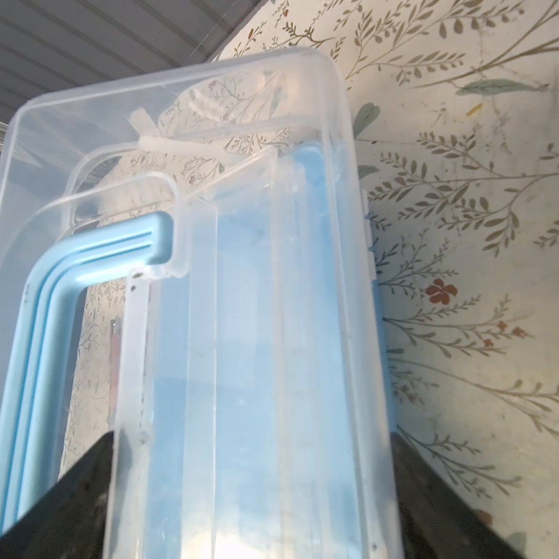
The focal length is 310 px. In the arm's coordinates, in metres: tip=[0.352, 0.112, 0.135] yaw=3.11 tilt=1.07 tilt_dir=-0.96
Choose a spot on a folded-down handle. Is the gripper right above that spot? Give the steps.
Folded-down handle: at (94, 257)
Where the gripper would land: (417, 417)
Error right in the image ≈ -0.031 m
Error up in the image ≈ 0.056 m
Image right, in the arm's axes = (cos(yaw), sin(yaw)) = (cos(3.11), sin(3.11)) = (-1.000, 0.032)
Image up, in the arm's axes = (-sin(yaw), cos(yaw)) = (-0.032, -1.000)
Move = error right × image right + error up × image up = -0.031 × (-1.000, 0.032) + 0.056 × (-0.032, -1.000) = (0.029, -0.057) m
Target = tip + move = (0.352, 0.112) + (0.029, -0.057) = (0.381, 0.055) m
Length of the move = √(0.029² + (-0.057)²) = 0.064 m
Lined up (within 0.02 m)? 0.064 ≥ 0.02, so no
